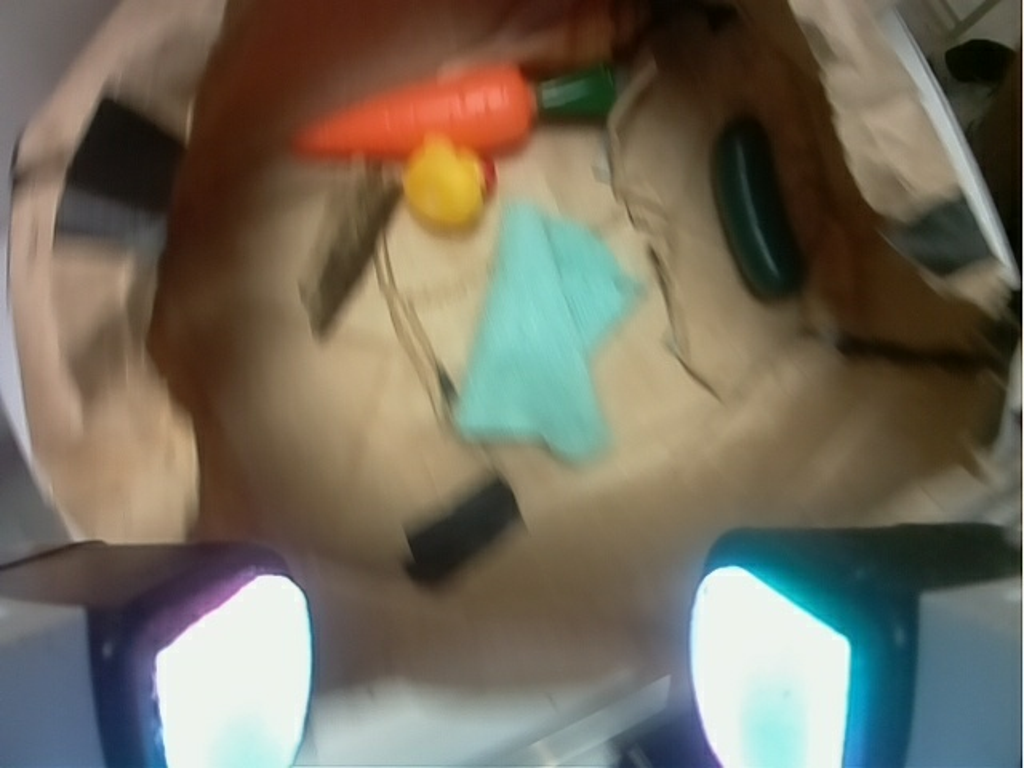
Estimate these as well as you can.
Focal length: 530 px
(1) Quick check: width of the yellow toy? A rough figure will do.
Solution: 3 cm
(2) how far apart the yellow toy at 445,180 and the orange carrot at 482,111
A rough figure will do.
Solution: 3 cm
(3) Camera distance of the orange carrot? A rough figure will do.
Solution: 19 cm
